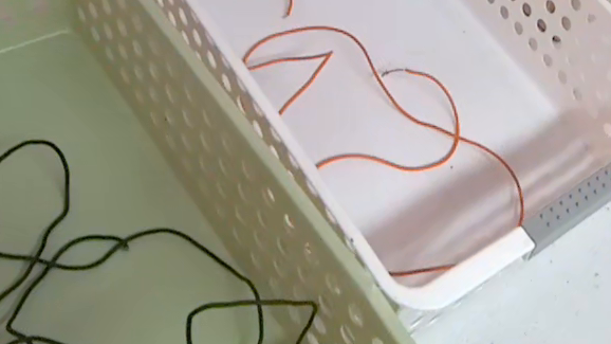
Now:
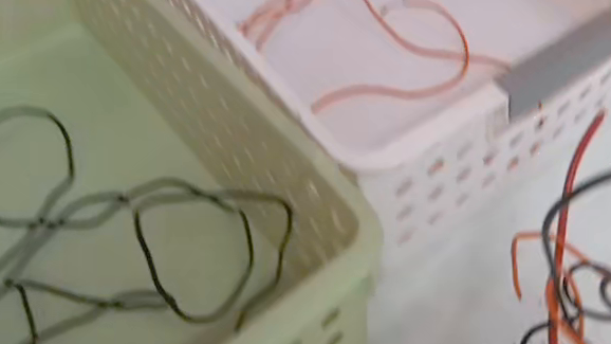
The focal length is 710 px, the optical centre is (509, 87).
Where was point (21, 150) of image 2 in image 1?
[18, 178]
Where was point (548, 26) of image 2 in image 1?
[531, 115]
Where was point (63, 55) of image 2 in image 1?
[51, 59]
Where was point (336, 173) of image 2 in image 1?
[384, 304]
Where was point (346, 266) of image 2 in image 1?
out of view
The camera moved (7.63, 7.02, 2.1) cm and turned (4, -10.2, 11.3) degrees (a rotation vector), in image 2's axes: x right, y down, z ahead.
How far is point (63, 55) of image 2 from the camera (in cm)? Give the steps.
In image 1: (51, 59)
Lens distortion: small
Without the rotation = (51, 59) rotated by (-4, 10.2, -11.3) degrees = (219, 179)
Shift in x = 219 - 63 = 156 px
Pixels from centre = 219 - 509 = -290 px
Depth = (focal length × move right - pixels from centre × move ahead) / shift = (710 × 7.63 - (-290) × 2.1) / 156 = (5417.3 - (-609)) / 156 = 6026.3 / 156 = 38.6 cm
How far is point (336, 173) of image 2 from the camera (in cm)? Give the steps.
In image 1: (384, 304)
Lens distortion: small, but non-square pixels can throw off triangulation
Depth by eye ≈ 23.6 cm
